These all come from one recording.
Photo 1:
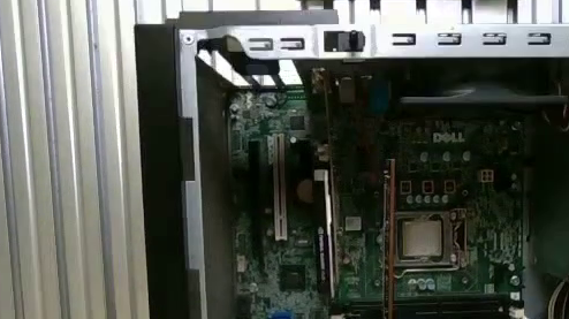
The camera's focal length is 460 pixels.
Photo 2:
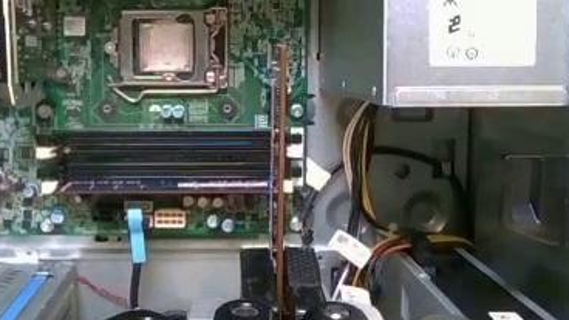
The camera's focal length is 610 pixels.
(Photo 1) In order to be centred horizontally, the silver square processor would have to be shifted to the left.
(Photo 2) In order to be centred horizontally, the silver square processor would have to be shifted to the right.
